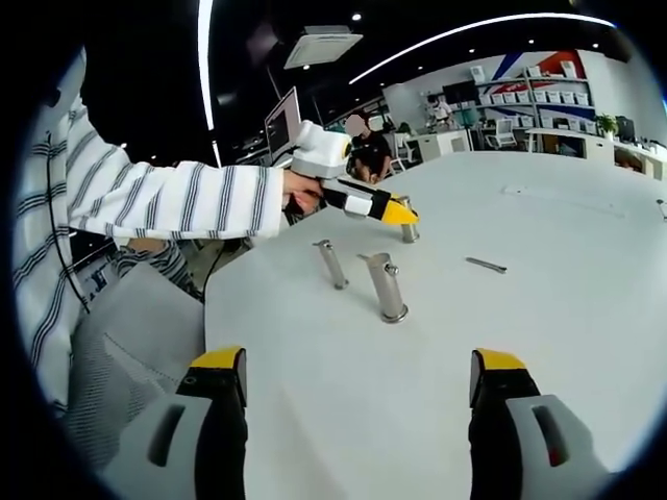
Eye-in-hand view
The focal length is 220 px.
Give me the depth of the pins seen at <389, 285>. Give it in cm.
It's about 17.6 centimeters away.
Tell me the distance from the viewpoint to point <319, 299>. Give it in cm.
26.3 centimeters from the camera.
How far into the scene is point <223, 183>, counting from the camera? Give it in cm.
It's about 24.6 centimeters away.
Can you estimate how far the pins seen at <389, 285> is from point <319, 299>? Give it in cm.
The distance is about 11.4 centimeters.
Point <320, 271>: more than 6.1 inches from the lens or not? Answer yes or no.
yes
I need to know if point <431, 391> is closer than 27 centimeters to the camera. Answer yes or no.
yes
